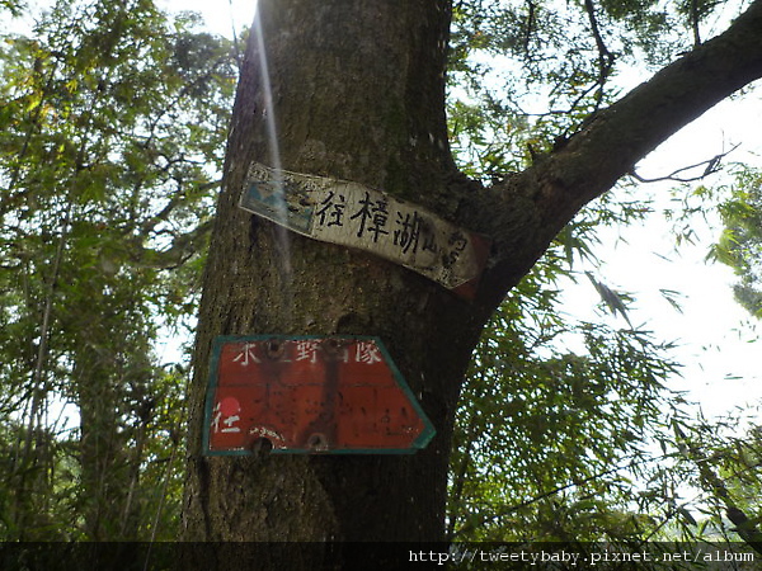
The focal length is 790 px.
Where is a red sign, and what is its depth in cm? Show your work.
Location: (310, 397)
Opposite edges: (208, 390), (422, 410)
Size in pixels = sqrt((422 - 208)^2 + (410 - 390)^2) = 215 px
True size ≈ 26.0 cm
Depth = focal length * true size / size in pixels = 790 * 26.0 / 215 = 95.5 cm
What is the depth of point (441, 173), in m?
1.164
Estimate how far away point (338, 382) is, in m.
0.961
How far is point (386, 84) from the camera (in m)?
1.181
